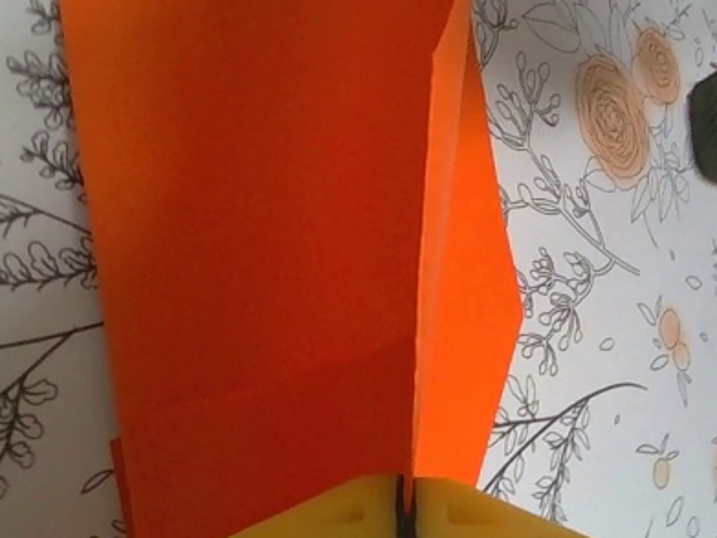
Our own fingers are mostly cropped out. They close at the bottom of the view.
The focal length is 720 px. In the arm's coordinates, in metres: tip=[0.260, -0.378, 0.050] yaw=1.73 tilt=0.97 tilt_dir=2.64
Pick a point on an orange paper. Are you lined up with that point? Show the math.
Orange paper: pixel (308, 281)
Where the gripper would land if lowered straight down: (317, 504)
Error right in the picture ~ -0.001 m
Error up in the picture ~ 0.035 m
Picture right, in the arm's axes = (cos(yaw), sin(yaw)) = (cos(1.73), sin(1.73)) = (-0.159, 0.987)
Picture up, in the arm's axes = (-sin(yaw), cos(yaw)) = (-0.987, -0.159)
Move = error right * picture right + error up * picture up = -0.001 * (-0.159, 0.987) + 0.035 * (-0.987, -0.159) = (-0.034, -0.007) m
Goal = tip + move = (0.260, -0.378) + (-0.034, -0.007) = (0.226, -0.385) m
Distance to move = sqrt((-0.034)**2 + (-0.007)**2) = 0.035 m
Lined up (within 0.02 m)? 0.035 >= 0.02, so no
